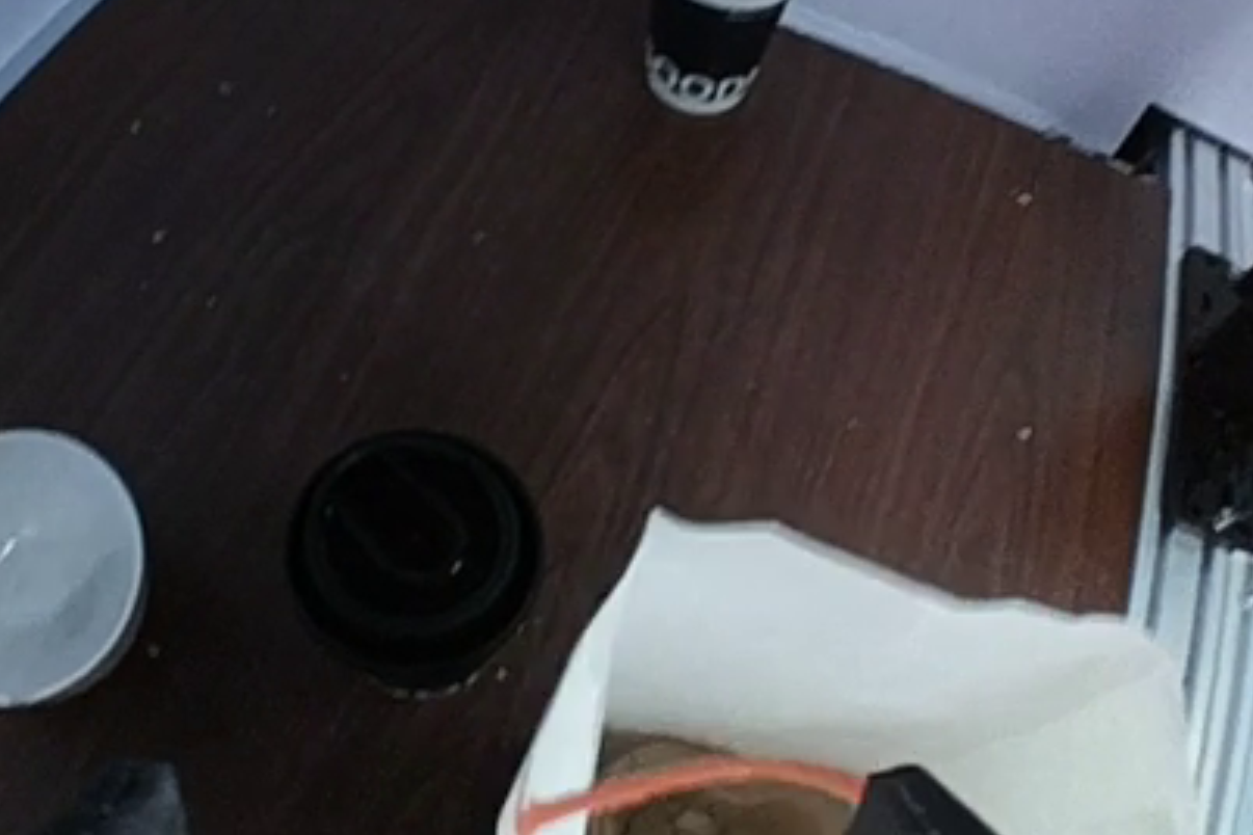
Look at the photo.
Prompt: need width of the takeout coffee
Response: 82 mm.

Prompt: Work out how far the takeout coffee is from the camera's viewpoint.
Response: 331 mm.

